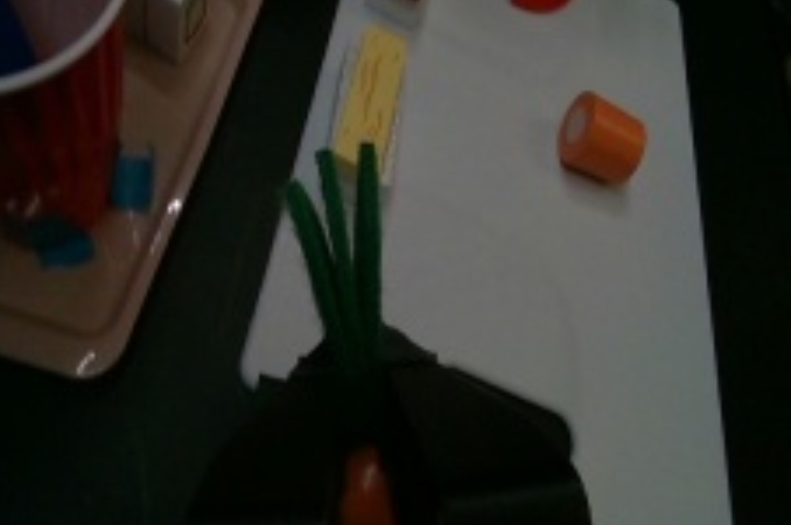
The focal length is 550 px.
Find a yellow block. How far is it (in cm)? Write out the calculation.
Pixel: (376, 92)
Edges: (346, 91), (398, 101)
Size in pixels = sqrt((398 - 346)^2 + (101 - 91)^2) = 53 px
Real size: about 2.7 cm
Distance from the camera = focal length * real size / size in pixels = 550 * 2.7 / 53 = 28.0 cm
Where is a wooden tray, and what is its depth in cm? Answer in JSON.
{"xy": [106, 285], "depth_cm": 25.3}
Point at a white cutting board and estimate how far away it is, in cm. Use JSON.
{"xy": [561, 302], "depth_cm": 31.5}
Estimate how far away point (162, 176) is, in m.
0.276
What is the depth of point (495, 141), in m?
0.342
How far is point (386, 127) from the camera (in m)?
0.281
